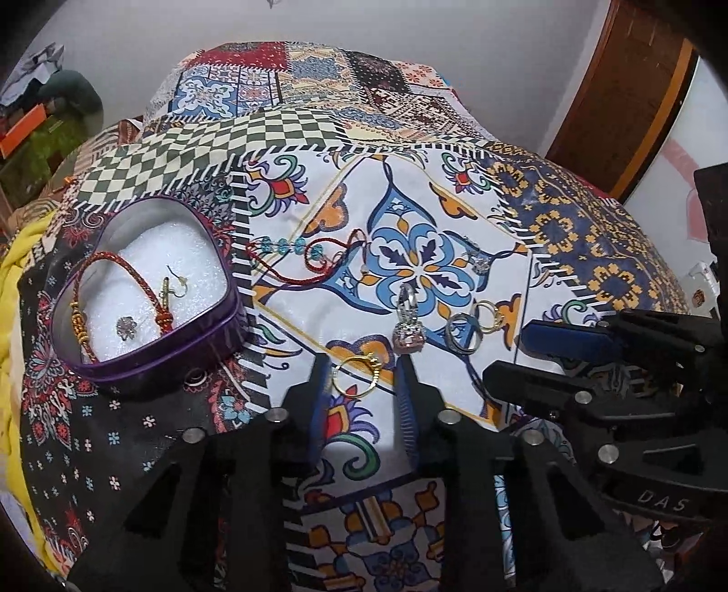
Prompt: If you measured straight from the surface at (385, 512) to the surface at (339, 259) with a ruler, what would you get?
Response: The vector from the surface at (385, 512) to the surface at (339, 259) has a length of 12.7 cm.

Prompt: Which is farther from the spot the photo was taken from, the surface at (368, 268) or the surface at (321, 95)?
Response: For the surface at (368, 268) versus the surface at (321, 95), the deeper object is the surface at (321, 95).

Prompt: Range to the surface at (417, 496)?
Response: As far as I can tell, the surface at (417, 496) is 8.6 cm from the camera.

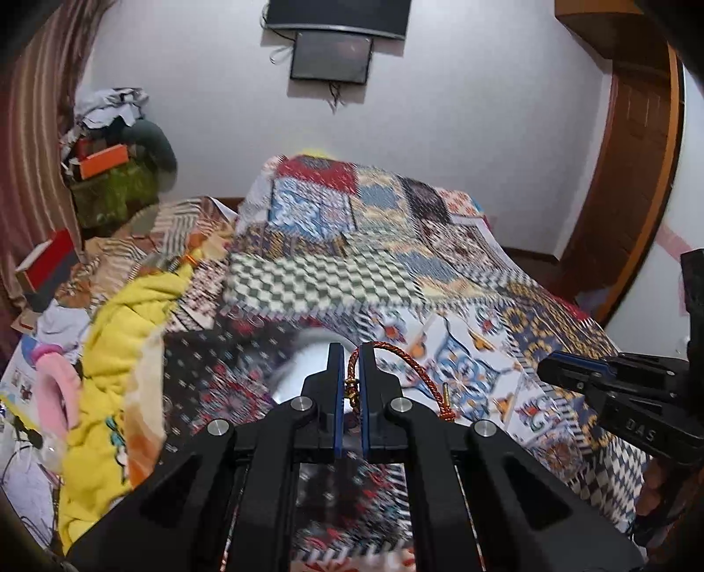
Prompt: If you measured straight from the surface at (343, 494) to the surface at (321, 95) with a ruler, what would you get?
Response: The vector from the surface at (343, 494) to the surface at (321, 95) has a length of 155.9 cm.

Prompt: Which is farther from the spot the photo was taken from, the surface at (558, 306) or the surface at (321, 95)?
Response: For the surface at (558, 306) versus the surface at (321, 95), the deeper object is the surface at (321, 95).

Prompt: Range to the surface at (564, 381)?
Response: As far as I can tell, the surface at (564, 381) is 12.7 cm from the camera.

